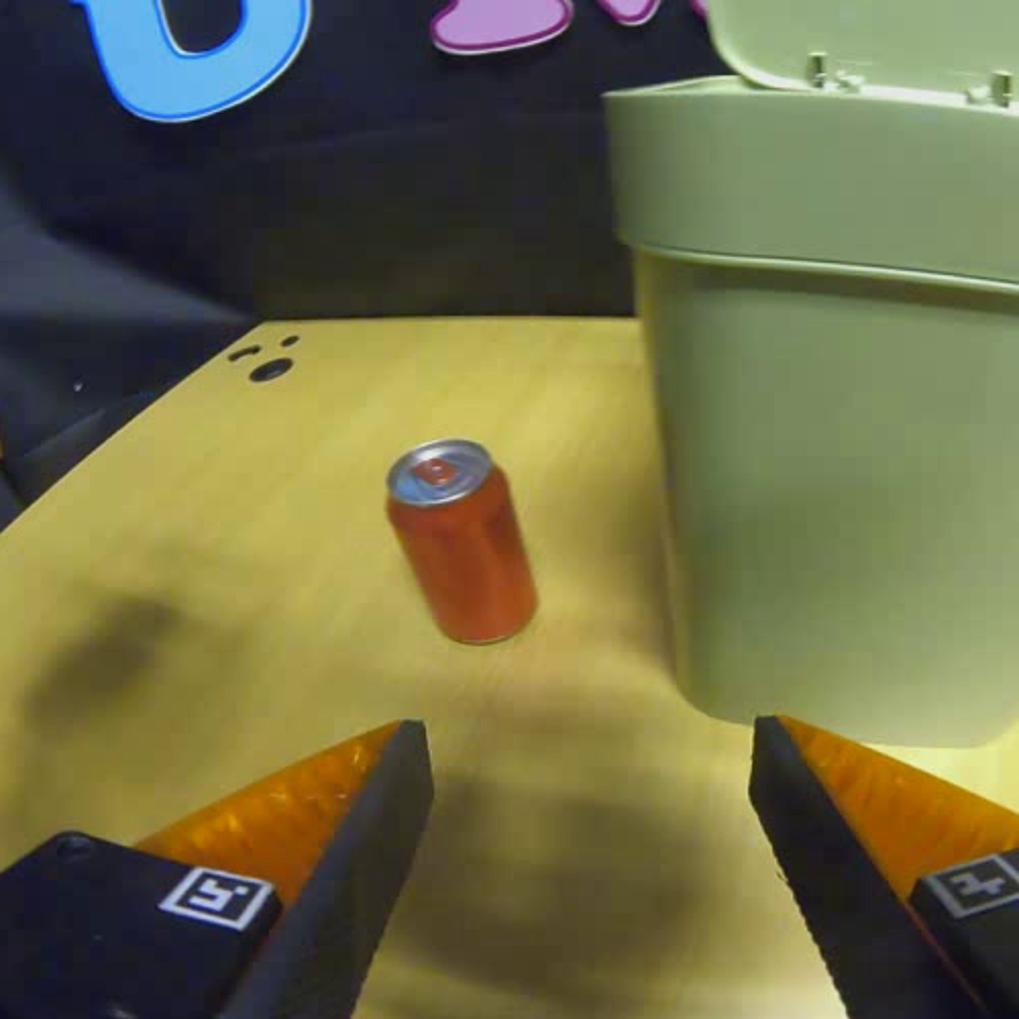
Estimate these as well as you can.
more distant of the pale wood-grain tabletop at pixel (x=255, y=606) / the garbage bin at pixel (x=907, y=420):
pale wood-grain tabletop
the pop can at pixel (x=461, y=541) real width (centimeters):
6
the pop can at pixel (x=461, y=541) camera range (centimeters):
30
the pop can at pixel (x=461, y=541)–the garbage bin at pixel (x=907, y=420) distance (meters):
0.21
